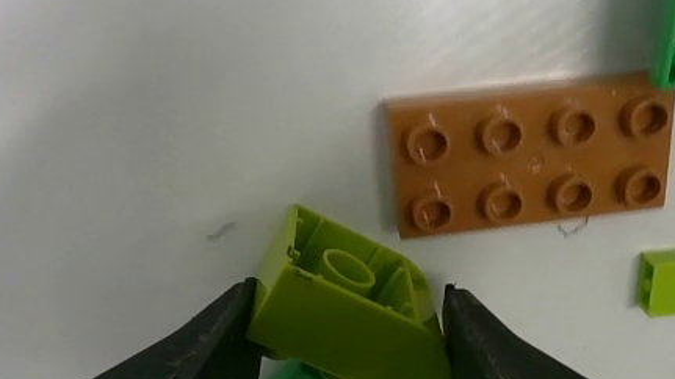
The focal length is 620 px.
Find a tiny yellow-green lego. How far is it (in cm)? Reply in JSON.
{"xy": [666, 270], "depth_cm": 15.5}
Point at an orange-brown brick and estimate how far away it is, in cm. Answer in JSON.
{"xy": [503, 155], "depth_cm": 13.3}
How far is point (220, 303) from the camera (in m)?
0.132
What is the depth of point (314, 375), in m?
0.155
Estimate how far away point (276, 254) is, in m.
0.135
